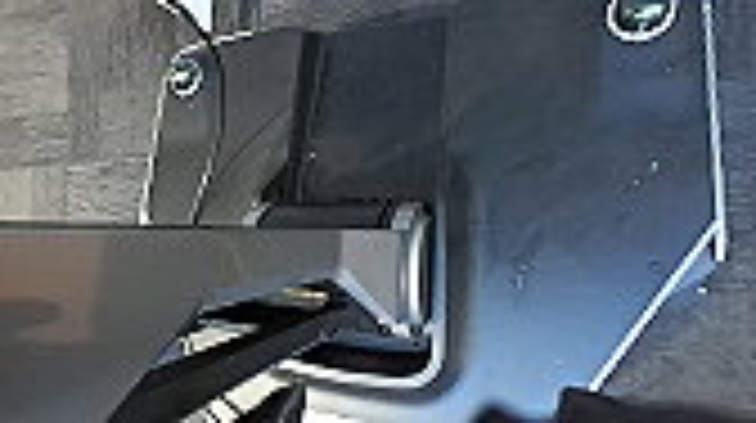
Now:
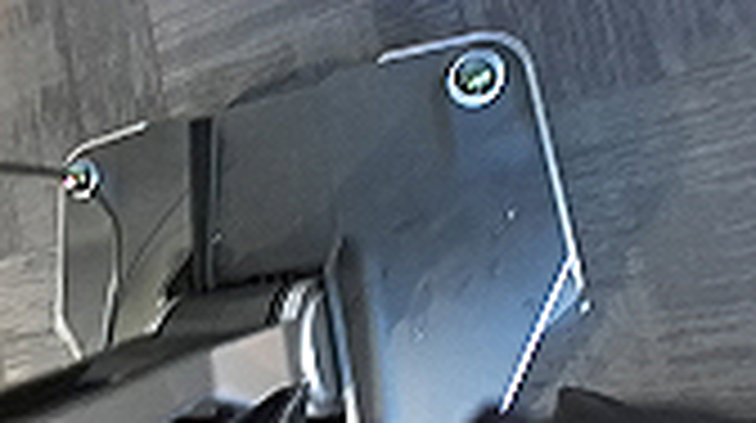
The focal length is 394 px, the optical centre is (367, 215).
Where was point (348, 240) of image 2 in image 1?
[461, 171]
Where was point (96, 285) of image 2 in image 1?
[185, 184]
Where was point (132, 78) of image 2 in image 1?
[231, 0]
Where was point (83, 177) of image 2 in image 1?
[187, 76]
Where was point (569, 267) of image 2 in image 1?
[713, 234]
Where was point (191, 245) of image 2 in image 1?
[287, 156]
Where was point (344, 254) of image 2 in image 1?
[456, 182]
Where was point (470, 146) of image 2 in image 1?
[616, 89]
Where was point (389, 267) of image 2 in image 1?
[499, 206]
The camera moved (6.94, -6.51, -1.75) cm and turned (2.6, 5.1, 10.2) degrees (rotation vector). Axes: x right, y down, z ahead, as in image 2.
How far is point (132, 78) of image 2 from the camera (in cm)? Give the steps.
In image 1: (231, 0)
Lens distortion: small
Corrected for the turn = (231, 0) rotated by (-2.6, -5.1, -10.2) degrees = (159, 45)
Parallax in y = 45 - 78 = -33 px
Pixels from centre = 45 - 215 = -170 px
Depth = (focal length × move down - pixels from centre × move ahead) / parallax = (394 × (-6.51) - (-170) × (-1.75)) / (-33) = (-2564.94 - 297.5) / (-33) = -2862.44 / (-33) = 86.7 cm
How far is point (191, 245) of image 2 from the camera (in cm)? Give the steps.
In image 1: (287, 156)
Lens distortion: small
Corrected for the turn = (287, 156) rotated by (-2.6, -5.1, -10.2) degrees = (243, 191)
Parallax in y = 191 - 245 = -54 px
Pixels from centre = 191 - 215 = -24 px
Depth = (focal length × move down - pixels from centre × move ahead) / parallax = (394 × (-6.51) - (-24) × (-1.75)) / (-54) = (-2564.94 - 42) / (-54) = -2606.94 / (-54) = 48.3 cm
